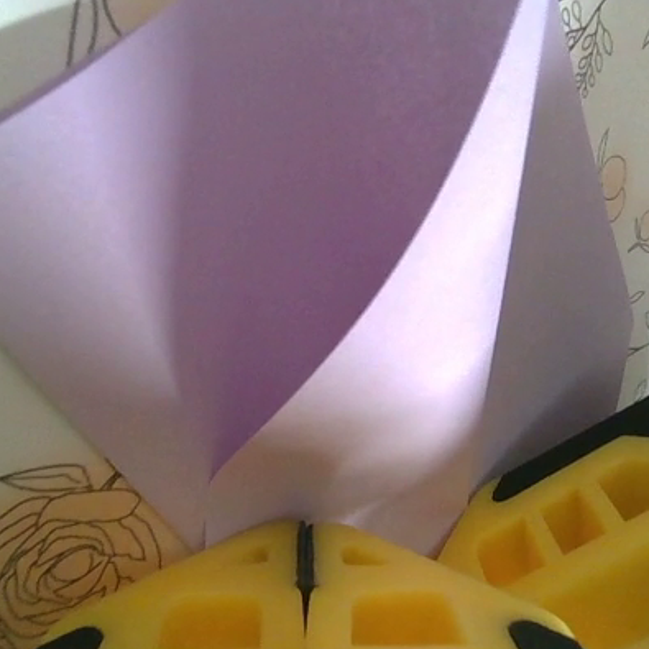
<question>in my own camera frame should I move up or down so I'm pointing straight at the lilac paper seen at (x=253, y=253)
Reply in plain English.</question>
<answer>Move up in the image.</answer>
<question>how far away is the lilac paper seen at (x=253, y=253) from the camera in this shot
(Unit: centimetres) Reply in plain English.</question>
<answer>Looks like 7.7 cm.</answer>
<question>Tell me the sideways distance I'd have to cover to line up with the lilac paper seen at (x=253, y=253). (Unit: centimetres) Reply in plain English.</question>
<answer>Should be 0.6 cm to the left.</answer>
